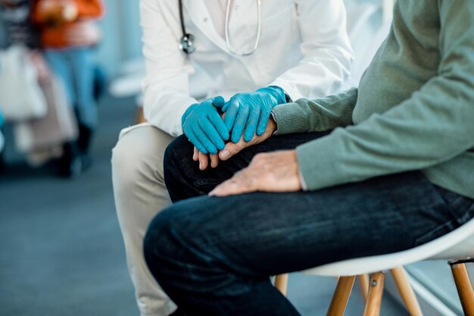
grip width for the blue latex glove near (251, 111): 0.3 feet.
